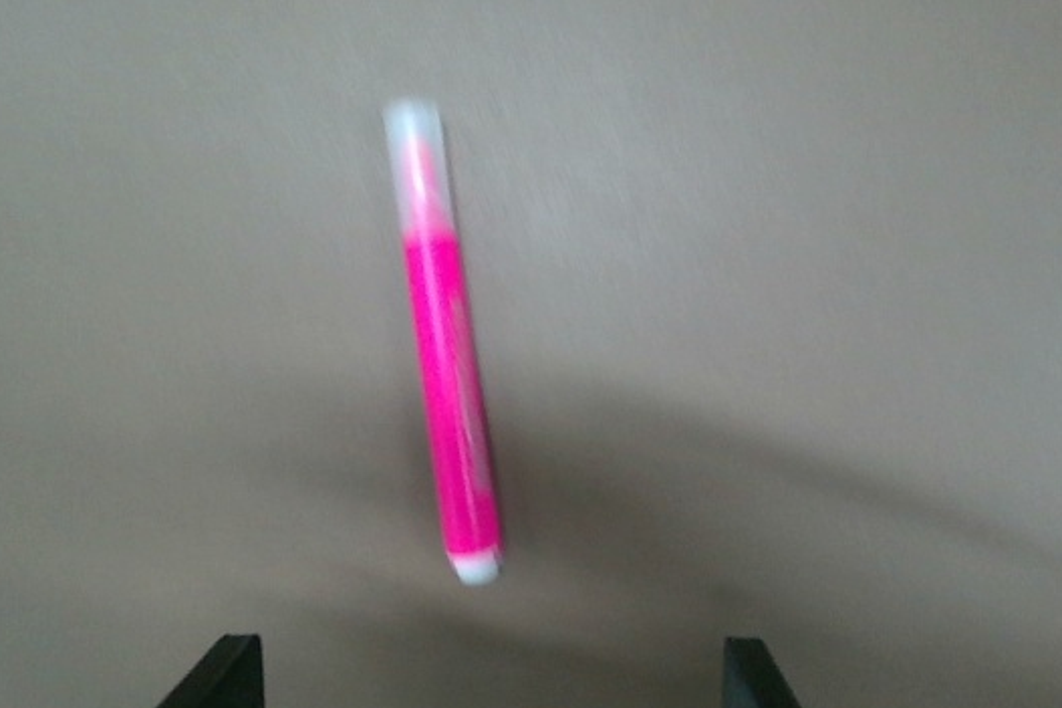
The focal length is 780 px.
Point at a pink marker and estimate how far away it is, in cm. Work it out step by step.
Location: (448, 372)
Edge pixels: (412, 101), (479, 583)
Size in pixels = √((479 − 412)² + (583 − 101)²) = 487 px
Physical size ≈ 13.5 cm
Distance = focal length × physical size ÷ size in pixels = 780 × 13.5 ÷ 487 = 21.6 cm
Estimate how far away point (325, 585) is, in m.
0.230
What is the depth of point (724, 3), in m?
0.209
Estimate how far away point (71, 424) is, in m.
0.229
